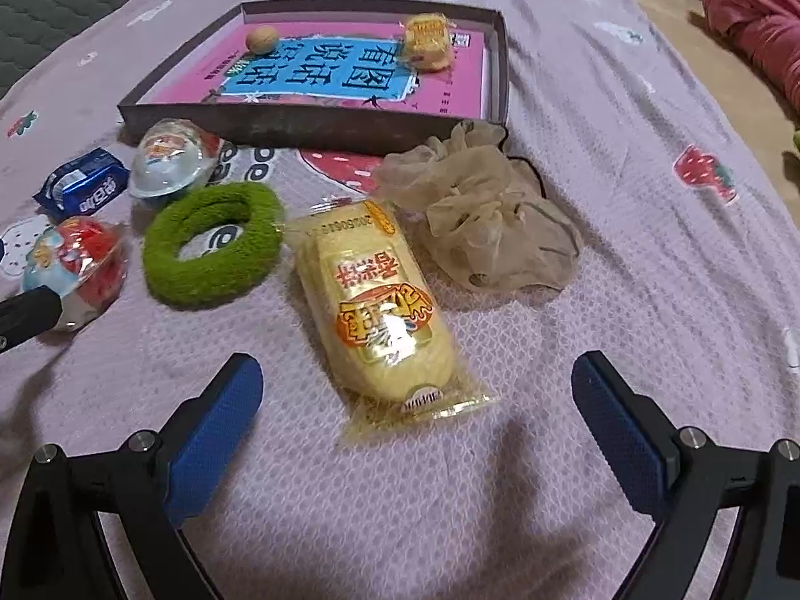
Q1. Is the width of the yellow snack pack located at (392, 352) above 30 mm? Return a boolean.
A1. True

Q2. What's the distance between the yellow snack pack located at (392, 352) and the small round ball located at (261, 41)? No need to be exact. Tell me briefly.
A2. They're about 330 mm apart.

